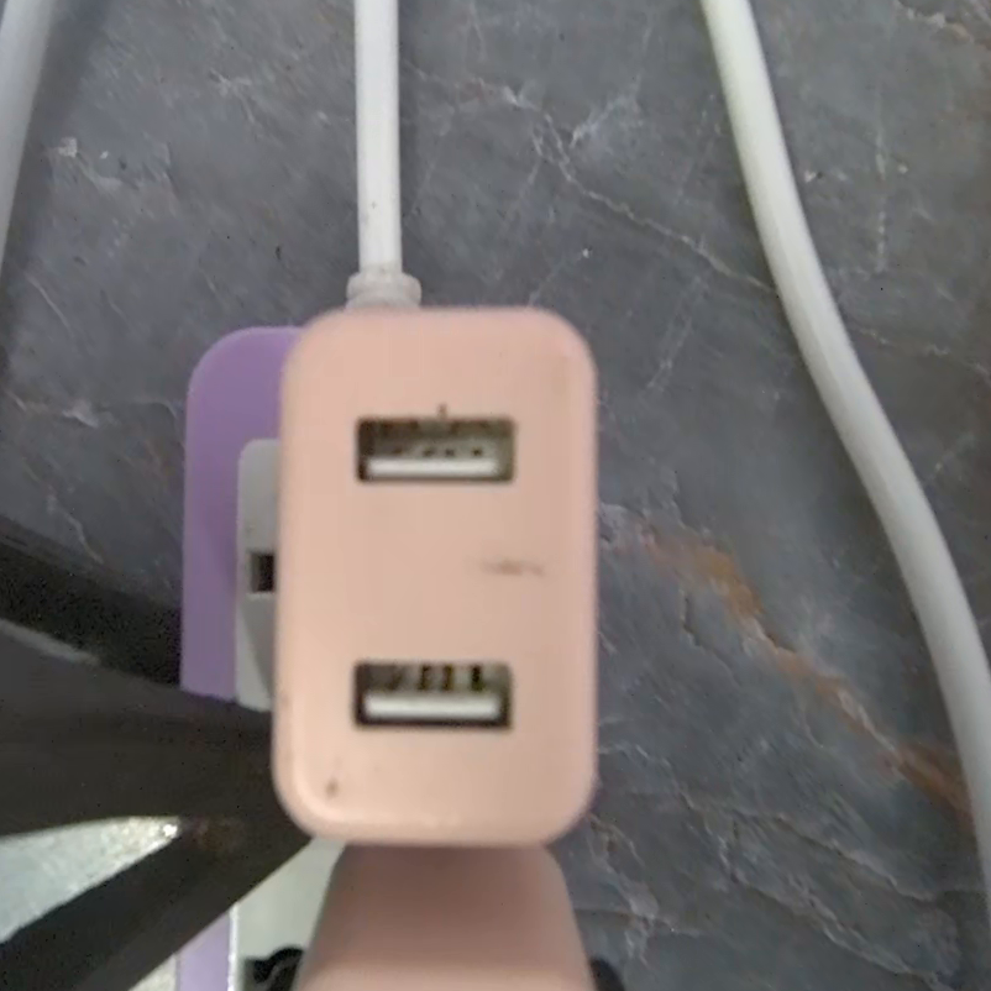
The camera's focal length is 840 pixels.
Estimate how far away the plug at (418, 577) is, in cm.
6.6
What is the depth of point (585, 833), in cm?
13.9
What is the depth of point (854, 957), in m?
0.14
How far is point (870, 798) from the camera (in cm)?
13.7
